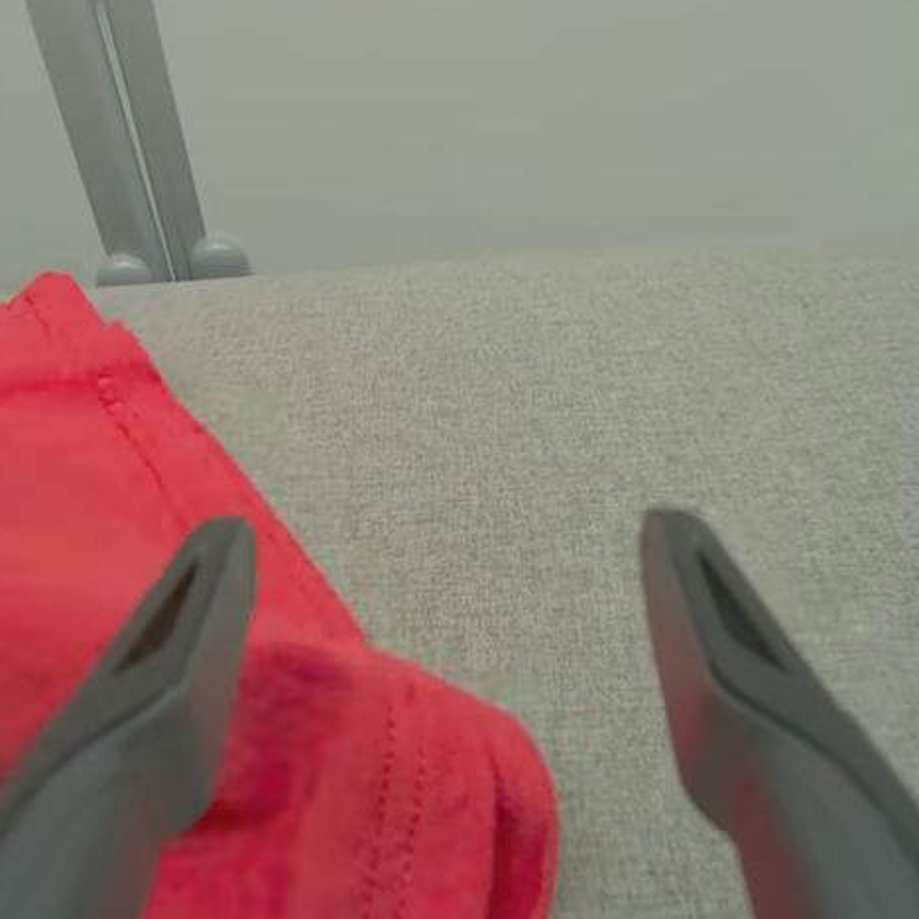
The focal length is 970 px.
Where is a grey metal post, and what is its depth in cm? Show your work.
Position in the image: (99, 75)
Endpoints: (36, 35), (153, 1)
Size in the image = √((153 − 36)² + (35 − 1)²) = 122 px
Actual size ≈ 7.6 cm
Depth = focal length × actual size / size in the image = 970 × 7.6 / 122 = 60.4 cm
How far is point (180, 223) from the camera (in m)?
0.680
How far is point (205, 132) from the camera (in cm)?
64.3
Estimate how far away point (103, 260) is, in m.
0.688
